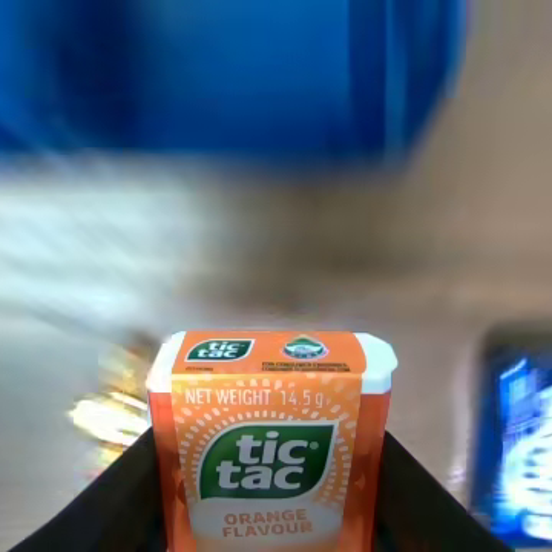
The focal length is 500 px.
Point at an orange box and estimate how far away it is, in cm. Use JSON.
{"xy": [267, 397], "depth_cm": 7.2}
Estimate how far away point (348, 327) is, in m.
0.197
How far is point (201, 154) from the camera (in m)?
0.184
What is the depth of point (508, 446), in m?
0.182
